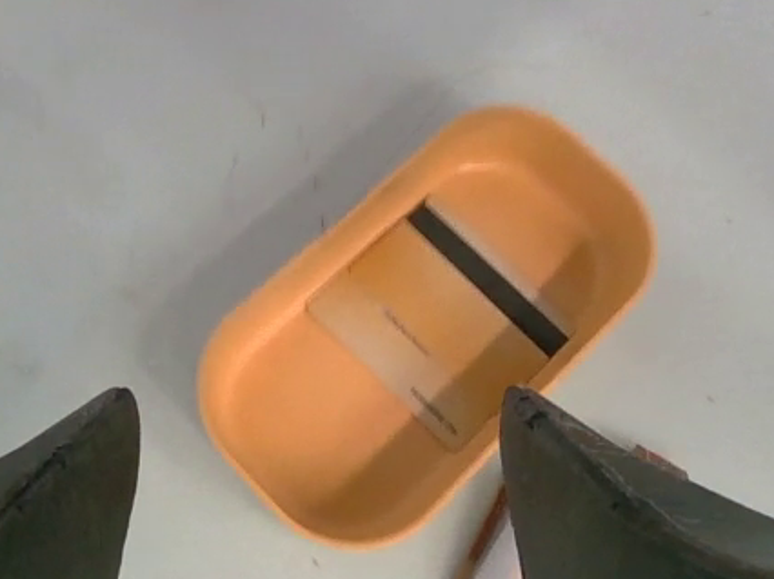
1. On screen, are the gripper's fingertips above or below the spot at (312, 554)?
above
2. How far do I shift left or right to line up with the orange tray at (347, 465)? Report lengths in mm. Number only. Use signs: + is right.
10
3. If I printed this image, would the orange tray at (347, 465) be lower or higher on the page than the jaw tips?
lower
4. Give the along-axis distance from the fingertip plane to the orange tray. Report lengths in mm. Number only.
68
